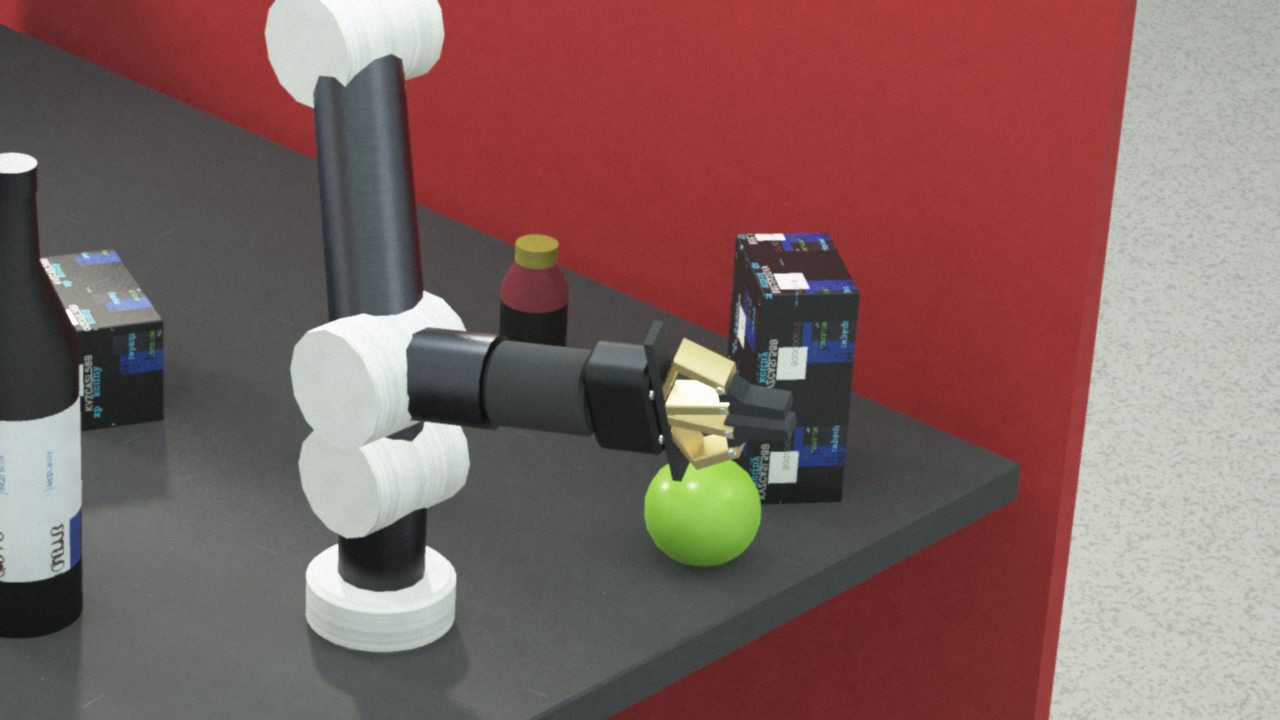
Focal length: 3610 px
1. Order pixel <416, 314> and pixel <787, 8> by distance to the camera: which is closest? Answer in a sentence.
In the depth comparison of pixel <416, 314> and pixel <787, 8>, the closer one is pixel <416, 314>.
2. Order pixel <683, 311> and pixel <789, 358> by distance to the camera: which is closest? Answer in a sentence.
In the depth comparison of pixel <683, 311> and pixel <789, 358>, the closer one is pixel <789, 358>.
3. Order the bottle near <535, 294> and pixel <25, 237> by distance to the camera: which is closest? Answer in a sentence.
In the depth comparison of the bottle near <535, 294> and pixel <25, 237>, the closer one is pixel <25, 237>.
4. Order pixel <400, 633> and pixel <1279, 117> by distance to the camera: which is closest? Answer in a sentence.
In the depth comparison of pixel <400, 633> and pixel <1279, 117>, the closer one is pixel <400, 633>.
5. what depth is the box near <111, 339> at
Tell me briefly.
The depth at the box near <111, 339> is 245 centimetres.
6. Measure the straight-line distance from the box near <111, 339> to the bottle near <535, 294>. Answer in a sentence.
In the real scene, the box near <111, 339> and the bottle near <535, 294> are separated by 30 centimetres, point to point.
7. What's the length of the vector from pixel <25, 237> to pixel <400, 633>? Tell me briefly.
Straight-line distance, pixel <25, 237> to pixel <400, 633>: 33 centimetres.
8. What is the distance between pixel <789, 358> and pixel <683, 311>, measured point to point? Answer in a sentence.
In the real scene, pixel <789, 358> and pixel <683, 311> are separated by 37 centimetres, point to point.
